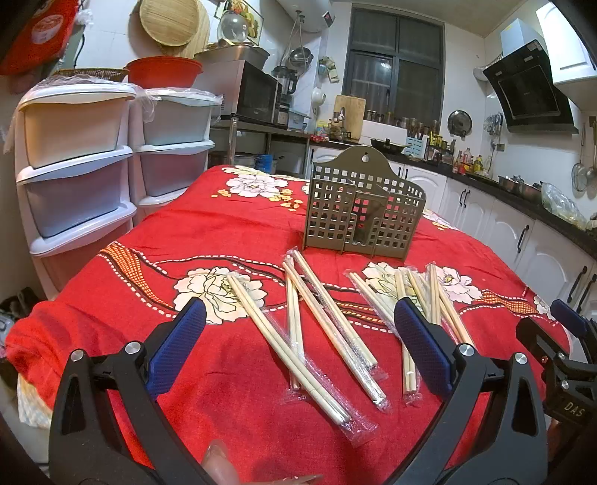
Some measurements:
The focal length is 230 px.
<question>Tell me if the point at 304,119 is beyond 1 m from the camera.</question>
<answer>yes</answer>
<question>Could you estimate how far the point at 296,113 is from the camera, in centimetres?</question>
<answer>154.9 cm, roughly.</answer>
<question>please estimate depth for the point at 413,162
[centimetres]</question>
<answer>It's roughly 167.4 cm from the lens.</answer>
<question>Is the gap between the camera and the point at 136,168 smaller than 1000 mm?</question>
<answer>yes</answer>
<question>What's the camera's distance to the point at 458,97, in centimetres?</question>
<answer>168.5 cm or so.</answer>
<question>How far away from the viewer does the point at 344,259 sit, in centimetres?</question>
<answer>It's 31.9 cm away.</answer>
